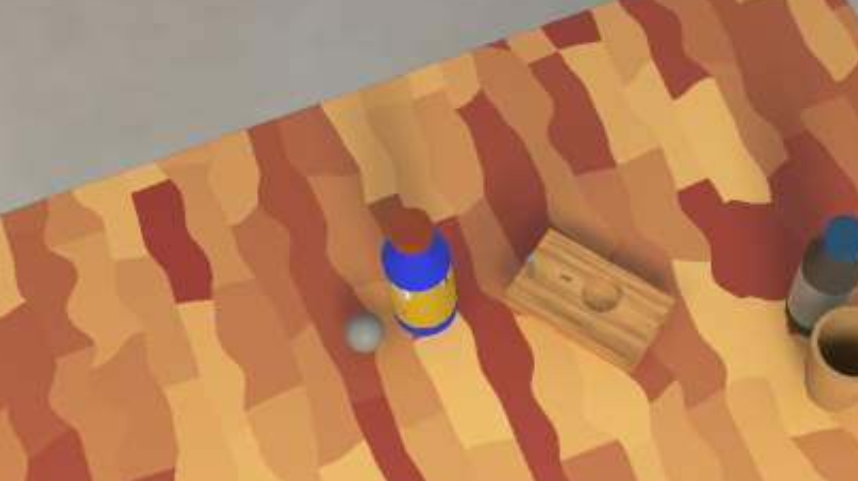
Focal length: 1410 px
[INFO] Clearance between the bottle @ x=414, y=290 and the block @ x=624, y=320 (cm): 3.7
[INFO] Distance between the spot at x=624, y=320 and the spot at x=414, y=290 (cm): 16.4
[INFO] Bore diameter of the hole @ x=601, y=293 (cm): 3.1
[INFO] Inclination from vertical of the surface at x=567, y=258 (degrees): 90
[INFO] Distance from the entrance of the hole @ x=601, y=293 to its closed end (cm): 0.8
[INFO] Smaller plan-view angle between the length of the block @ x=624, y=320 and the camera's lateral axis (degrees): 34
